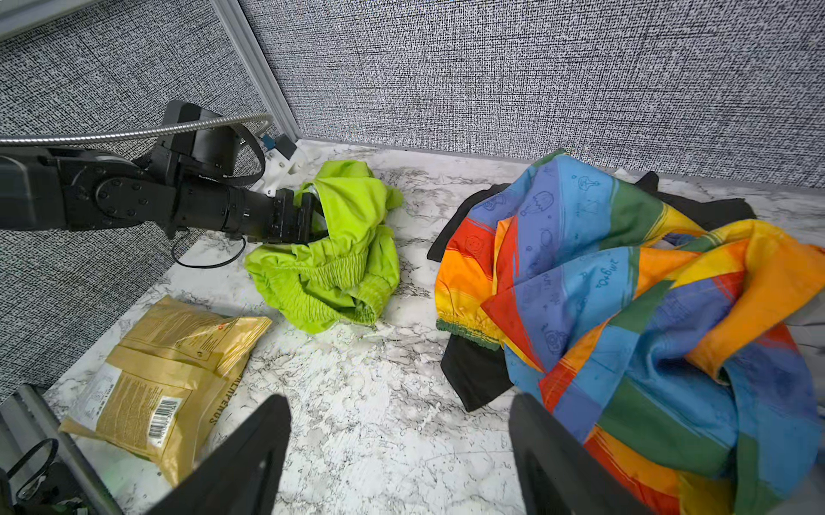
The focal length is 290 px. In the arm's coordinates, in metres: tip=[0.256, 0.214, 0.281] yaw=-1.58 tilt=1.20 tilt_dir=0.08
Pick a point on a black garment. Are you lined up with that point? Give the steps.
Black garment: at (473, 374)
Going straight down, the gripper lands at: (454, 482)
Error right in the picture ≈ 0.035 m
Error up in the picture ≈ 0.095 m
Picture right, in the arm's axes = (cos(yaw), sin(yaw)) = (cos(-1.58), sin(-1.58)) = (-0.009, -1.000)
Picture up, in the arm's axes = (-sin(yaw), cos(yaw)) = (1.000, -0.009)
Move = error right × picture right + error up × picture up = 0.035 × (-0.009, -1.000) + 0.095 × (1.000, -0.009) = (0.095, -0.036) m
New position = tip + move = (0.256, 0.214) + (0.095, -0.036) = (0.351, 0.178) m
Distance to move = √(0.095² + (-0.036)²) = 0.102 m
Lined up (within 0.02 m)? 0.102 ≥ 0.02, so no
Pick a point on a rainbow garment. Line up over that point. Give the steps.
Rainbow garment: at (626, 290)
Going straight down, the gripper lands at: (454, 482)
Error right in the picture ≈ 0.168 m
Error up in the picture ≈ 0.110 m
Picture right, in the arm's axes = (cos(yaw), sin(yaw)) = (cos(-1.58), sin(-1.58)) = (-0.009, -1.000)
Picture up, in the arm's axes = (-sin(yaw), cos(yaw)) = (1.000, -0.009)
Move = error right × picture right + error up × picture up = 0.168 × (-0.009, -1.000) + 0.110 × (1.000, -0.009) = (0.108, -0.169) m
New position = tip + move = (0.256, 0.214) + (0.108, -0.169) = (0.364, 0.045) m
Distance to move = √(0.108² + (-0.169)²) = 0.201 m
Lined up to begin with (within 0.02 m)? 0.201 ≥ 0.02, so no
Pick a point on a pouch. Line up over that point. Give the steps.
Pouch: at (147, 383)
Going straight down, the gripper lands at: (454, 482)
Error right in the picture ≈ -0.353 m
Error up in the picture ≈ 0.093 m
Picture right, in the arm's axes = (cos(yaw), sin(yaw)) = (cos(-1.58), sin(-1.58)) = (-0.009, -1.000)
Picture up, in the arm's axes = (-sin(yaw), cos(yaw)) = (1.000, -0.009)
Move = error right × picture right + error up × picture up = -0.353 × (-0.009, -1.000) + 0.093 × (1.000, -0.009) = (0.096, 0.352) m
New position = tip + move = (0.256, 0.214) + (0.096, 0.352) = (0.352, 0.566) m
Distance to move = √(0.096² + 0.352²) = 0.365 m
Lined up to begin with (within 0.02 m)? 0.365 ≥ 0.02, so no
